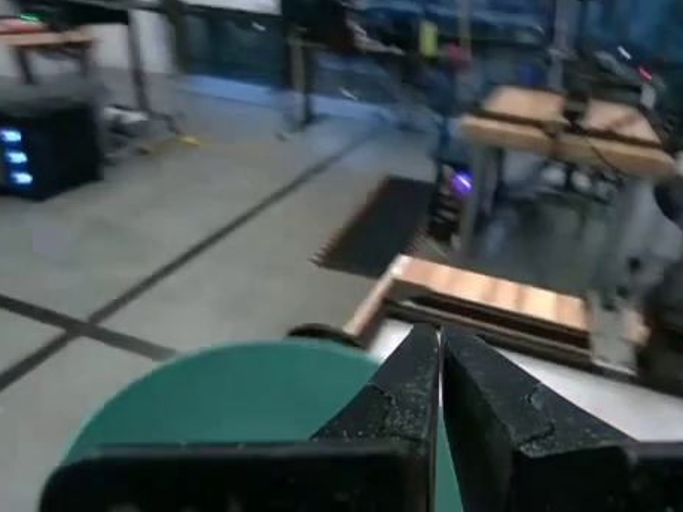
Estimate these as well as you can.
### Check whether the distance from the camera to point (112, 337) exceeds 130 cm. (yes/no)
yes

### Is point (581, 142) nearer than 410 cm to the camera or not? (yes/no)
yes

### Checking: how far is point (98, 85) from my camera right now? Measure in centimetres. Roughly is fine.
348 cm

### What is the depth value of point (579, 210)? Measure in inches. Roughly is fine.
119 in

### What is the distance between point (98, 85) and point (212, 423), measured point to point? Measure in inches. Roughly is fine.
150 in

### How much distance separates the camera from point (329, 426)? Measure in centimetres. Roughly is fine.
6 cm

